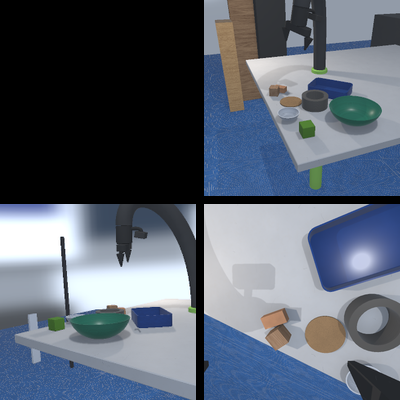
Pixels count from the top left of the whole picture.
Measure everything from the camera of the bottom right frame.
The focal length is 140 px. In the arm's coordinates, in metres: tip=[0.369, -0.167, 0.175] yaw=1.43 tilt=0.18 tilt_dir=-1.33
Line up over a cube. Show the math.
Cube: pixel (278, 337)
Where the gripper would land: (303, 301)
Offset right in the picture ~ -0.048 m
Offset up in the picture ~ -0.072 m
Picture right, in the arm's axes = (cos(yaw), sin(yaw)) = (cos(1.43), sin(1.43)) = (0.140, 0.990)
Picture up, in the arm's axes = (-sin(yaw), cos(yaw)) = (-0.990, 0.140)
Move = offset right * picture right + offset up * picture up = -0.048 * (0.140, 0.990) + (-0.072) * (-0.990, 0.140) = (0.065, -0.058) m
Target = tip + move = (0.369, -0.167) + (0.065, -0.058) = (0.434, -0.225) m
Length of the move = sqrt(0.065**2 + (-0.058)**2) = 0.087 m
Lined up before moving (within 0.02 m)? 0.087 >= 0.02, so no
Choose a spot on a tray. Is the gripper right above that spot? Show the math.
Tray: pixel (370, 244)
Where the gripper would land: (303, 301)
Offset right in the picture ~ 0.126 m
Offset up in the picture ~ 0.119 m
Picture right, in the arm's axes = (cos(yaw), sin(yaw)) = (cos(1.43), sin(1.43)) = (0.140, 0.990)
Picture up, in the arm's axes = (-sin(yaw), cos(yaw)) = (-0.990, 0.140)
Move = offset right * picture right + offset up * picture up = 0.126 * (0.140, 0.990) + 0.119 * (-0.990, 0.140) = (-0.100, 0.141) m
Target = tip + move = (0.369, -0.167) + (-0.100, 0.141) = (0.269, -0.026) m
Length of the move = sqrt((-0.100)**2 + 0.141**2) = 0.173 m
Lined up (within 0.02 m)? 0.173 >= 0.02, so no
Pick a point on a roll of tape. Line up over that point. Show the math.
Roll of tape: pixel (388, 333)
Where the gripper would land: (303, 301)
Offset right in the picture ~ 0.175 m
Offset up in the picture ~ -0.052 m
Picture right, in the arm's axes = (cos(yaw), sin(yaw)) = (cos(1.43), sin(1.43)) = (0.140, 0.990)
Picture up, in the arm's axes = (-sin(yaw), cos(yaw)) = (-0.990, 0.140)
Move = offset right * picture right + offset up * picture up = 0.175 * (0.140, 0.990) + (-0.052) * (-0.990, 0.140) = (0.076, 0.166) m
Target = tip + move = (0.369, -0.167) + (0.076, 0.166) = (0.445, -0.001) m
Length of the move = sqrt(0.076**2 + 0.166**2) = 0.183 m
Lined up before moving (within 0.02 m)? 0.183 >= 0.02, so no
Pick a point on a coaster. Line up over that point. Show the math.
Coaster: pixel (325, 334)
Where the gripper would land: (303, 301)
Offset right in the picture ~ 0.053 m
Offset up in the picture ~ -0.074 m
Picture right, in the arm's axes = (cos(yaw), sin(yaw)) = (cos(1.43), sin(1.43)) = (0.140, 0.990)
Picture up, in the arm's axes = (-sin(yaw), cos(yaw)) = (-0.990, 0.140)
Move = offset right * picture right + offset up * picture up = 0.053 * (0.140, 0.990) + (-0.074) * (-0.990, 0.140) = (0.081, 0.042) m
Target = tip + move = (0.369, -0.167) + (0.081, 0.042) = (0.450, -0.125) m
Length of the move = sqrt(0.081**2 + 0.042**2) = 0.091 m
Lined up before moving (within 0.02 m)? 0.091 >= 0.02, so no
